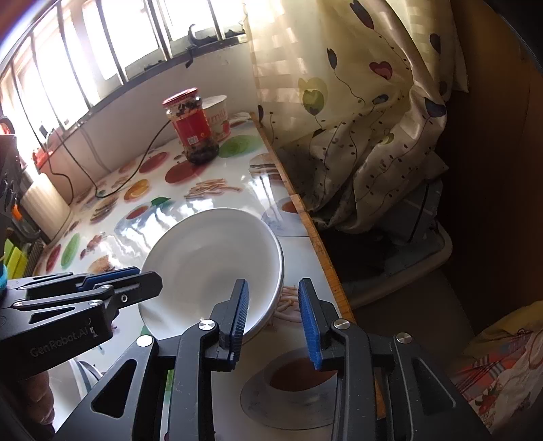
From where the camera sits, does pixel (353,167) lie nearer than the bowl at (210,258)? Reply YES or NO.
NO.
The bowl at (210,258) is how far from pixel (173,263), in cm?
3.2
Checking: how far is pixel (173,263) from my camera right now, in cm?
15.6
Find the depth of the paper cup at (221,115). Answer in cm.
36.8
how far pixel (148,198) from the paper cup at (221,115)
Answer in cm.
21.6
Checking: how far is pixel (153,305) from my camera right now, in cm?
12.8
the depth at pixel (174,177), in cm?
34.6
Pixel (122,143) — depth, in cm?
46.2
